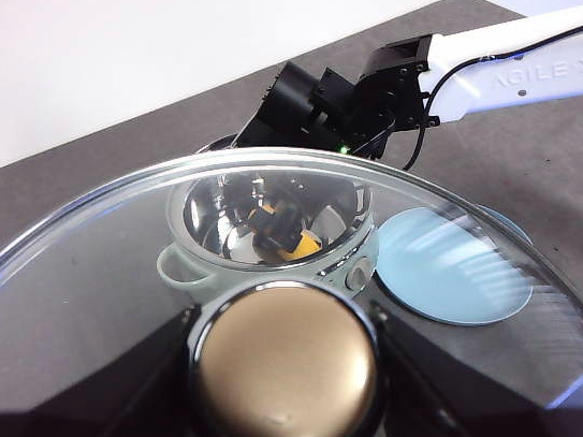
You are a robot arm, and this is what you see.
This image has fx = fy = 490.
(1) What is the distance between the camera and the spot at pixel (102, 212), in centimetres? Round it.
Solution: Roughly 20 cm.
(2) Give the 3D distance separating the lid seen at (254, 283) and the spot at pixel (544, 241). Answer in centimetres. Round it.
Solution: Roughly 64 cm.
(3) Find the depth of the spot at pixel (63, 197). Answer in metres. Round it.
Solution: Roughly 0.78 m.
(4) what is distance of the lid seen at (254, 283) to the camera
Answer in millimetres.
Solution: Roughly 111 mm.
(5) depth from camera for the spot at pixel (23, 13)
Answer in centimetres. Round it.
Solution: Roughly 73 cm.
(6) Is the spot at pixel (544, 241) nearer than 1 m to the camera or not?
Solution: Yes.
